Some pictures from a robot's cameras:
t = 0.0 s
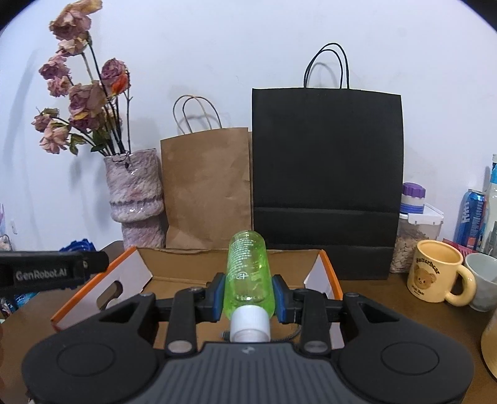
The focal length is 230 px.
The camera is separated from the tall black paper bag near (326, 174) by 34.5 cm.
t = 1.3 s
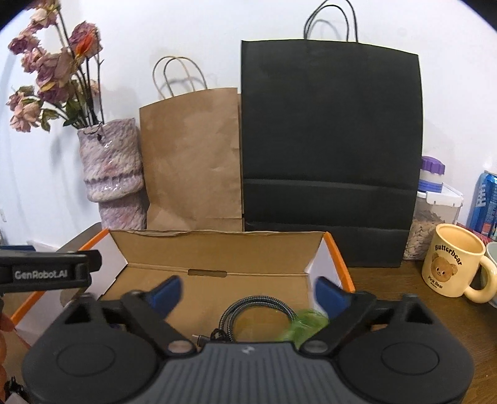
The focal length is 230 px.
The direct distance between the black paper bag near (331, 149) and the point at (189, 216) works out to 25.7 cm.
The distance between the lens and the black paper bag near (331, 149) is 27.4 cm.
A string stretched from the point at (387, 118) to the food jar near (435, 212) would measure 16.3 cm.
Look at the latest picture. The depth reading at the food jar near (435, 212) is 27.1 cm.
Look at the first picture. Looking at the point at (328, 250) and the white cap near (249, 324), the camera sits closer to the white cap near (249, 324).
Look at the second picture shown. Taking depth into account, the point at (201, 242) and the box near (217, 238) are 2.5 cm apart.
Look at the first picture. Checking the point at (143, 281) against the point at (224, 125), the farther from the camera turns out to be the point at (224, 125).
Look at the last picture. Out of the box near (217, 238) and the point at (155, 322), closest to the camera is the point at (155, 322).
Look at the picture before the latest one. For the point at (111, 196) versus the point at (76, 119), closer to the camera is the point at (76, 119).
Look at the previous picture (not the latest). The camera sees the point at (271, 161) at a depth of 36.0 cm.
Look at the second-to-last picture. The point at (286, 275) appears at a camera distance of 37.0 cm.
